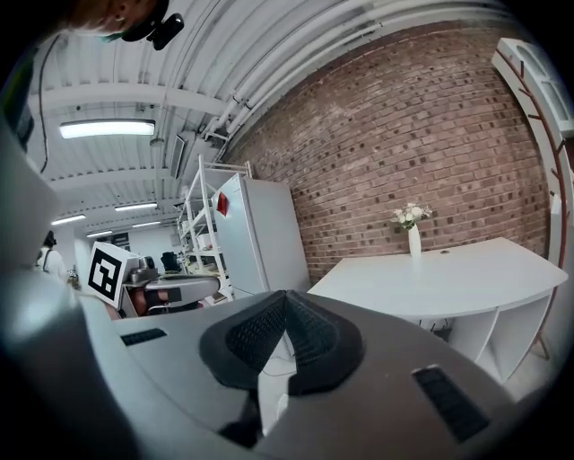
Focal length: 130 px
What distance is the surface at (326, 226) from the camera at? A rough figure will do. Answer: Approximately 45 inches
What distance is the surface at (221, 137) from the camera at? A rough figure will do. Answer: Approximately 64 inches
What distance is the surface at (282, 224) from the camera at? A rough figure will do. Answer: Approximately 43 inches
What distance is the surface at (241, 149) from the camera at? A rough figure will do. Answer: Approximately 71 inches
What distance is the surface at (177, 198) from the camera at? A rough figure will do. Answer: Approximately 150 inches
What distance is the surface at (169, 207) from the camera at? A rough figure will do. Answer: Approximately 161 inches
